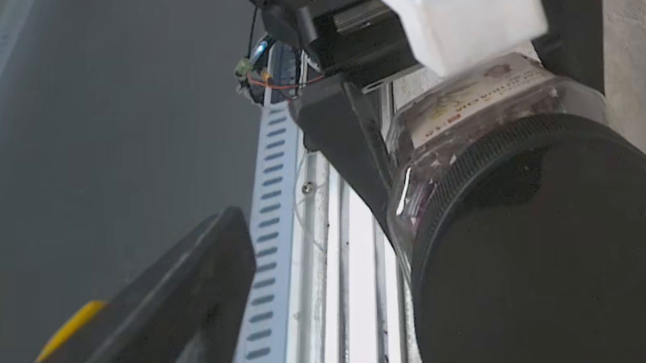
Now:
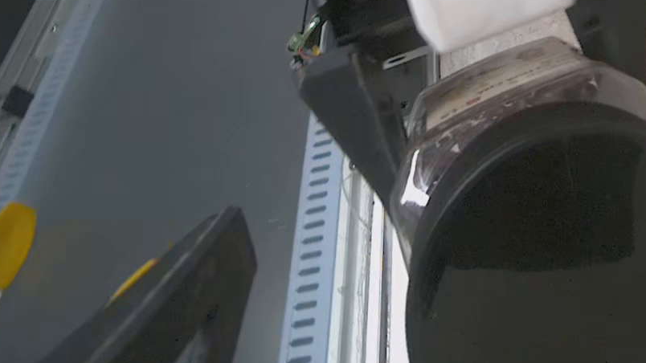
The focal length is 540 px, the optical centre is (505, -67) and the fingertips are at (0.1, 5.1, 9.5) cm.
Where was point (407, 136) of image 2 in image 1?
[390, 154]
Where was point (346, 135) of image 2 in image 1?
[341, 157]
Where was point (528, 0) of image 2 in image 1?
[511, 31]
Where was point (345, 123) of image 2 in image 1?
[331, 147]
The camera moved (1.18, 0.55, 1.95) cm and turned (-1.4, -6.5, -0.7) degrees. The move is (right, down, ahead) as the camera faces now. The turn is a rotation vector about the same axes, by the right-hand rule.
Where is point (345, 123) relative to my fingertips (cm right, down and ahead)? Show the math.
Match in image 1: (331, 147)
Lens distortion: small
With the camera's turn undone = (331, 147) rotated by (1.4, 6.5, 0.7) degrees = (395, 124)
Parallax in x = 395 - 345 = 50 px
Pixels from centre = 395 - 505 = -110 px
Depth = (focal length · move right - pixels from centre · move ahead) / parallax = (540 · 1.18 - (-110) · 1.95) / 50 = (637.2 - (-214.5)) / 50 = 851.7 / 50 = 17.0 cm
Right of the camera ≈ -5.0 cm
Down from the camera ≈ 5.6 cm
Offset = (right, down, depth) - fingertips = (-5.0, 5.6, 17.0) - (0.1, 5.1, 9.5) = (-5.1, 0.5, 7.5) cm
If I closed now, would that point be between the fingertips? no
